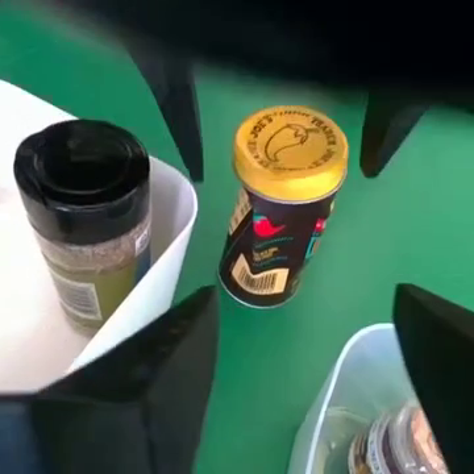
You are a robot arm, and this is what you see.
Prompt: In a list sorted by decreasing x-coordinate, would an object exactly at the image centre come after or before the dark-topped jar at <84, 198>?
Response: before

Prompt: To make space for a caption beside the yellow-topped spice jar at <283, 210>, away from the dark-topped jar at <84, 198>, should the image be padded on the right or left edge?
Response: right

